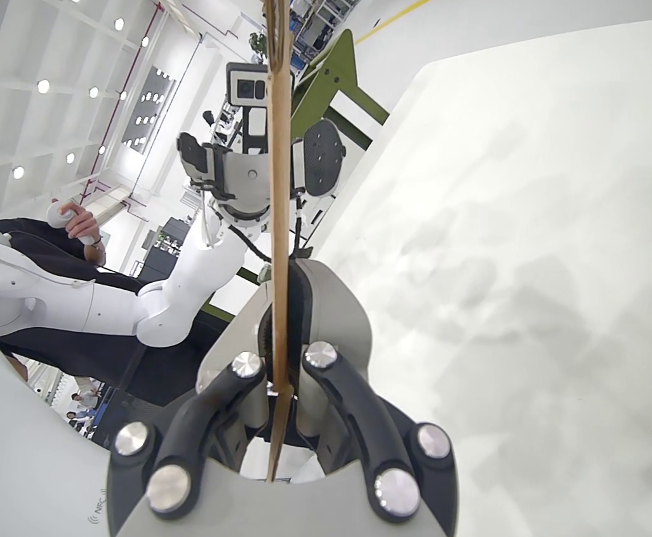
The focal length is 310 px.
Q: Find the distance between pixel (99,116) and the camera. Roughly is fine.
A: Close to 527cm.
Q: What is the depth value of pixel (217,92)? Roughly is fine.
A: Depth: 583cm.
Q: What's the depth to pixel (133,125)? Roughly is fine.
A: The camera is 549cm from pixel (133,125).
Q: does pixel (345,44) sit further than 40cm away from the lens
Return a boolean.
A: true
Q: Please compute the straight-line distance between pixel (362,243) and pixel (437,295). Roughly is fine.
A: Close to 22cm.
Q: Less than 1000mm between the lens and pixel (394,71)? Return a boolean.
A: false
